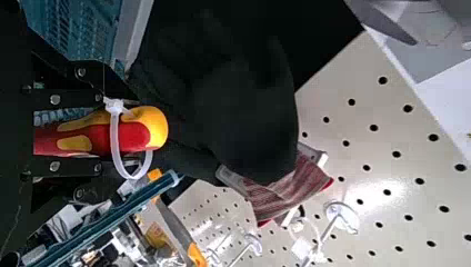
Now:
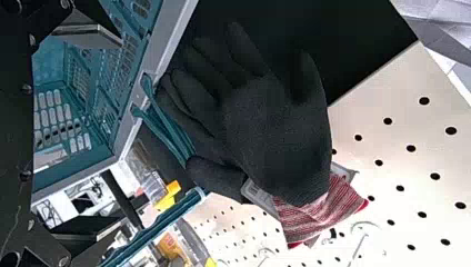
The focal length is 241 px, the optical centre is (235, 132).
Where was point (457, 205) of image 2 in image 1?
[416, 181]
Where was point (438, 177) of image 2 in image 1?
[399, 155]
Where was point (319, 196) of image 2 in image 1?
[285, 175]
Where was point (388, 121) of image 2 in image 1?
[351, 102]
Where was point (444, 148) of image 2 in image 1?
[403, 126]
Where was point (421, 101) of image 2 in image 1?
[380, 81]
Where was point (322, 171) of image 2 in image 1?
[289, 151]
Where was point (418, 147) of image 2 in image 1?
[380, 126]
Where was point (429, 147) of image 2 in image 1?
[389, 126]
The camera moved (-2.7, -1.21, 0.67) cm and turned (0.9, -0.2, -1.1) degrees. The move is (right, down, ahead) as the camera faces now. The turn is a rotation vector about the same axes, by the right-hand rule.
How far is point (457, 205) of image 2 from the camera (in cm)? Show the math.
Same point in image 1: (416, 181)
Lens distortion: small
Without the rotation = (416, 181) rotated by (-0.9, 0.2, 1.1) degrees = (417, 189)
Shift in x = 417 - 457 = -40 px
Pixels from centre = 417 - 235 = 182 px
Depth = (focal length * move right - pixels from centre * move ahead) / shift = (241 * (-2.7) - 182 * 0.67) / (-40) = (-650.7 - 121.94) / (-40) = -772.64 / (-40) = 19.3 cm
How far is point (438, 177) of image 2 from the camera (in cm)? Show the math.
Same point in image 1: (399, 155)
Lens distortion: small
Without the rotation = (399, 155) rotated by (-0.9, 0.2, 1.1) degrees = (400, 162)
Shift in x = 400 - 438 = -38 px
Pixels from centre = 400 - 235 = 165 px
Depth = (focal length * move right - pixels from centre * move ahead) / shift = (241 * (-2.7) - 165 * 0.67) / (-38) = (-650.7 - 110.55) / (-38) = -761.25 / (-38) = 20.0 cm
